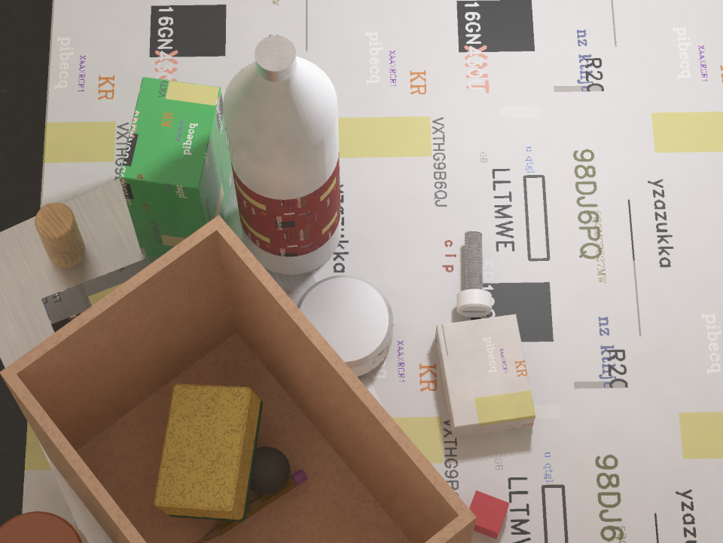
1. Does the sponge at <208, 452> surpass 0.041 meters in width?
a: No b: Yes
b
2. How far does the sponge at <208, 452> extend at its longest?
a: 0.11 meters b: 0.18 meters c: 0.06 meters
a
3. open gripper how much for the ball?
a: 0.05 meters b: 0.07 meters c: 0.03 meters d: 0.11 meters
c
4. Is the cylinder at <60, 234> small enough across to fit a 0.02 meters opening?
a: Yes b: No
b
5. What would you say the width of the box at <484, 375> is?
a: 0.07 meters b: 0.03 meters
a
